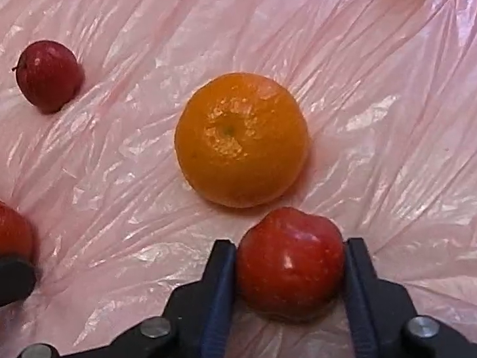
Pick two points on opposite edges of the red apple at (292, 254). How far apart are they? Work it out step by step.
True span ~ 3.1 cm
Edges: (279, 320), (301, 210)
Apparent span = sqrt((301 - 279)**2 + (320 - 210)**2) = 112 px
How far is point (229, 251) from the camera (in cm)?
11.1
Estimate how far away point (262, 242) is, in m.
0.11
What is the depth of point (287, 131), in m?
0.12
